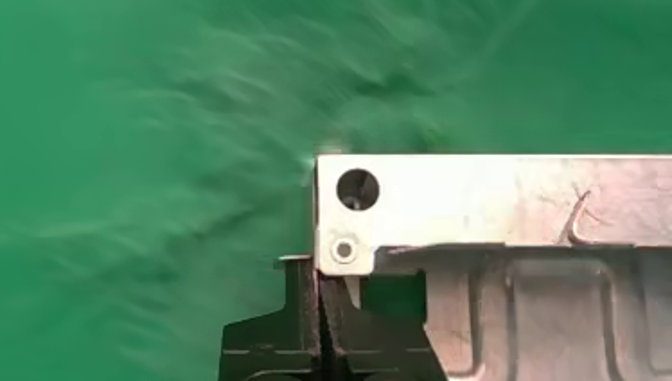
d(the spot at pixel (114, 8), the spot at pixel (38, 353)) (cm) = 8.1
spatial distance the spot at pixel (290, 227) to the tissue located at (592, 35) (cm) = not in the image
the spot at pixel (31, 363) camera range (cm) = 16.8
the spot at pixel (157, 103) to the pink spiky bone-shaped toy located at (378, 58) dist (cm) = no pink spiky bone-shaped toy visible
